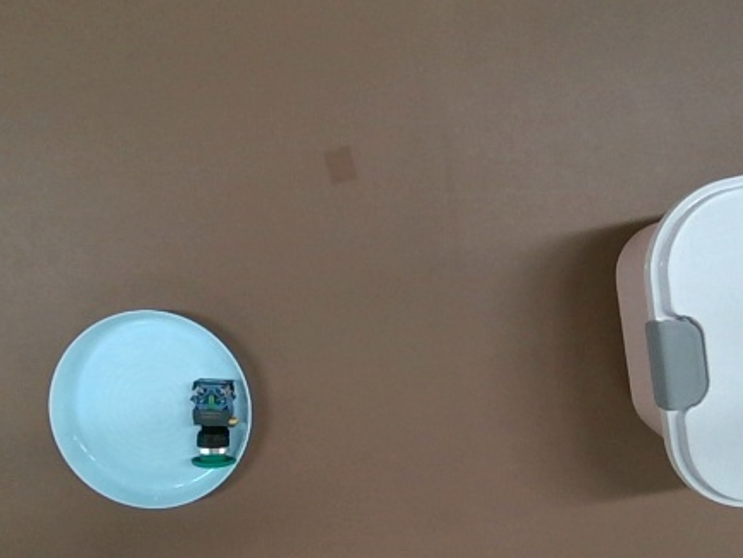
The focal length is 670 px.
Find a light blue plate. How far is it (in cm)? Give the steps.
Pixel: (122, 382)
Endpoints: (150, 310), (150, 507)
Span in pixels = 507 - 310 = 197 px
Physical span ~ 18.4 cm
Depth = focal length * physical span / span in pixels = 670 * 18.4 / 197 = 62.6 cm
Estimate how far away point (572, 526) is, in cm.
63.6
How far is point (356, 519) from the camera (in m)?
0.635
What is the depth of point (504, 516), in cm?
63.5
